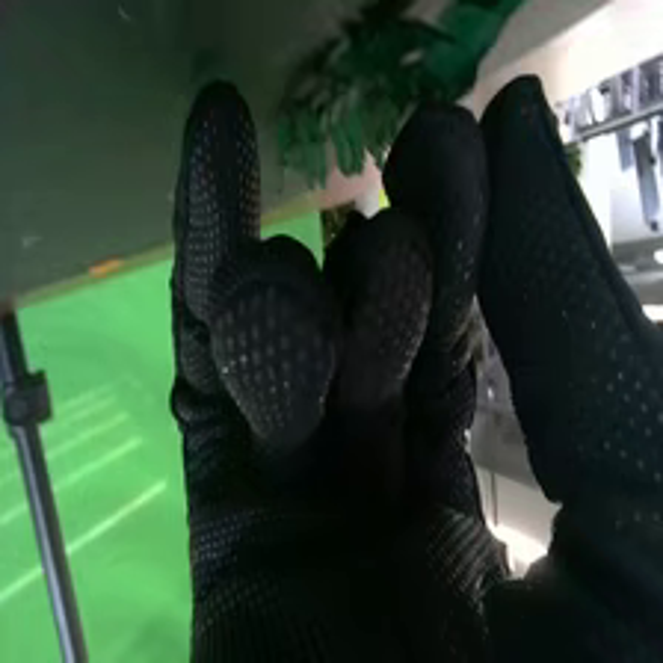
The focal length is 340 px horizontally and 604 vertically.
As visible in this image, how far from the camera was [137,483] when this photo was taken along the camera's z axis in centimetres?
111.2

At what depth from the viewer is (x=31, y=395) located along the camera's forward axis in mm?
344

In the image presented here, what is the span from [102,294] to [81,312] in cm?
6.2

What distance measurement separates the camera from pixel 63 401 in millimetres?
982

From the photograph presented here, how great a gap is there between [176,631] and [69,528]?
16.38 inches

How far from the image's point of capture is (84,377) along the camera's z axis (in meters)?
1.017

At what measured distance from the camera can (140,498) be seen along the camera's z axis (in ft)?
3.667

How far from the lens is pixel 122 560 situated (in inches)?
42.83

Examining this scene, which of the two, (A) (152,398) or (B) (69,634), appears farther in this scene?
(A) (152,398)

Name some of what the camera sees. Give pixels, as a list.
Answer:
- green foliage (356, 110)

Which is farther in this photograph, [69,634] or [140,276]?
[140,276]

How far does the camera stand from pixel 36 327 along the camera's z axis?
0.947 metres

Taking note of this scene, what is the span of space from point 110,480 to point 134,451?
0.080 meters

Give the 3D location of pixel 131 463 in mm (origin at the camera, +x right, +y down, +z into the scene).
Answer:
(-673, 249, 1100)

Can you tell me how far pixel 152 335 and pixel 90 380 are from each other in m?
0.190

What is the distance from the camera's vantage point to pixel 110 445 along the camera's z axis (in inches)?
41.76

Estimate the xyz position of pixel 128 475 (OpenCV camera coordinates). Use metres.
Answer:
(-0.679, 0.270, 1.094)
